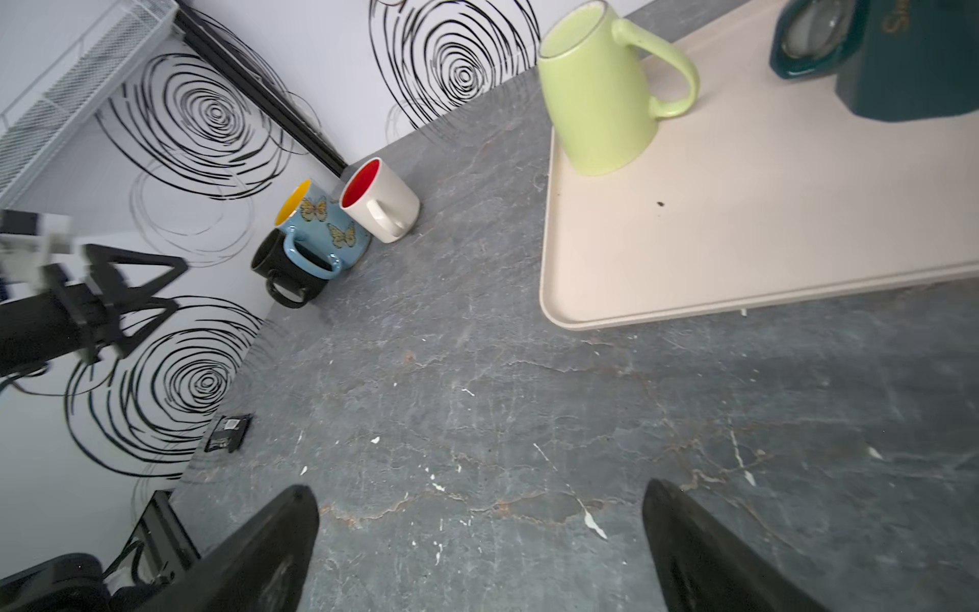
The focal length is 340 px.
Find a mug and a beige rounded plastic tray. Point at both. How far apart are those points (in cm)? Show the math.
Mug: at (603, 109), depth ≈ 27.5 cm
Beige rounded plastic tray: at (780, 200), depth ≈ 22.0 cm
Offset across the image ≈ 12.6 cm
Depth offset = 27.5 - 22.0 = 5.5 cm
Distance = sqrt(offset across the image^2 + depth offset^2) = sqrt(12.6^2 + 5.5^2) = 13.7 cm
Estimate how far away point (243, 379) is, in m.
0.617
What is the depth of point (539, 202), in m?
0.360
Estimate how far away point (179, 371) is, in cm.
64.3
